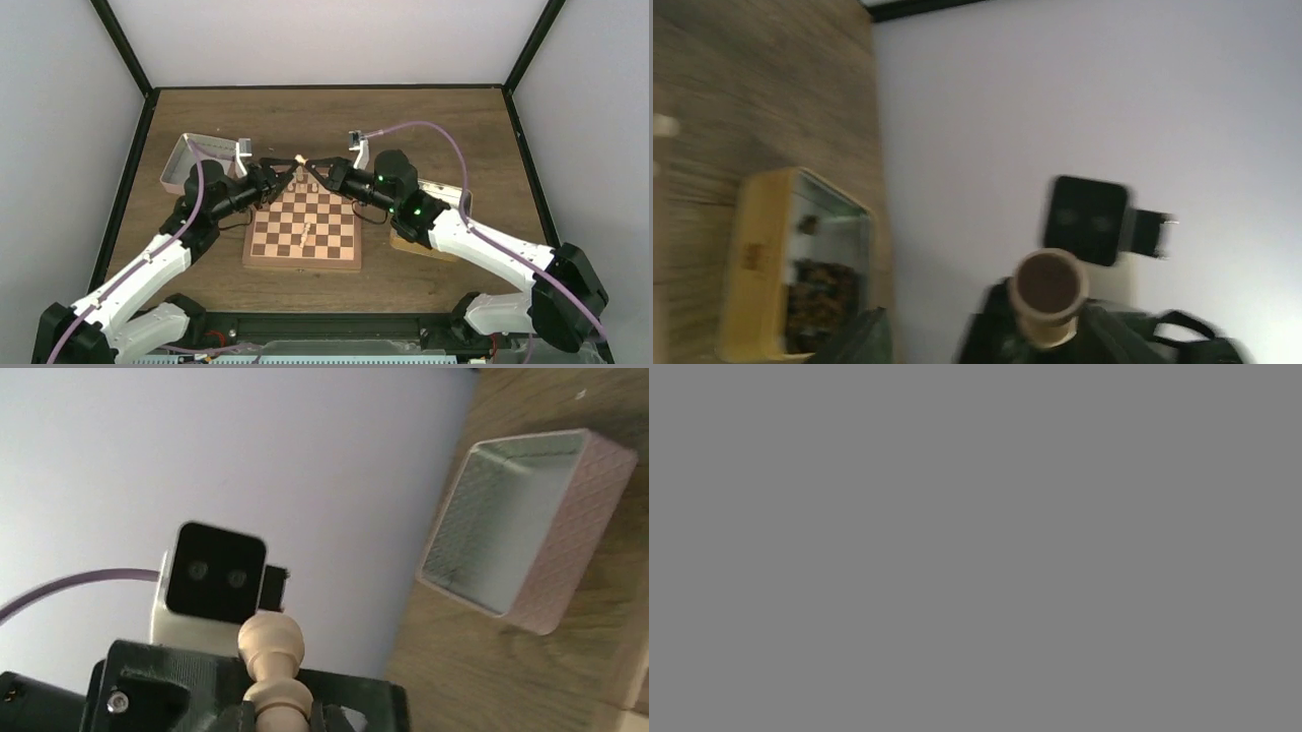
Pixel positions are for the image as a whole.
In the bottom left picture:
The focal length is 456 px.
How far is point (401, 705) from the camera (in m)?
0.123
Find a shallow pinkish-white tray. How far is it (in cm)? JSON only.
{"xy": [592, 512], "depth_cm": 37.3}
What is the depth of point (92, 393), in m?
0.625
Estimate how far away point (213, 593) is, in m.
0.202
